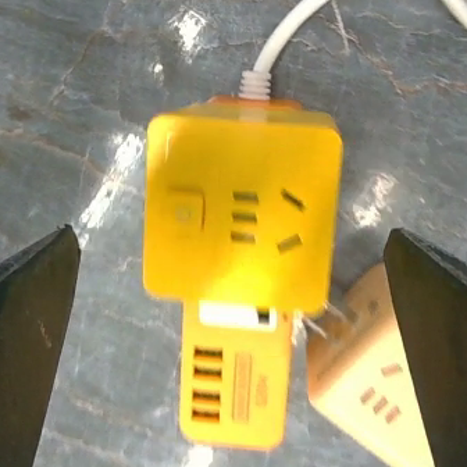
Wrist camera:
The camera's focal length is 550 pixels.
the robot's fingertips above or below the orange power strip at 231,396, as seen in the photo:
above
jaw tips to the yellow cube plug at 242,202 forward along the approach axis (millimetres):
19
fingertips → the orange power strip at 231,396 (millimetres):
127
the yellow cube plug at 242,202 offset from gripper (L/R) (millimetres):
right 3
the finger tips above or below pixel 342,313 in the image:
above
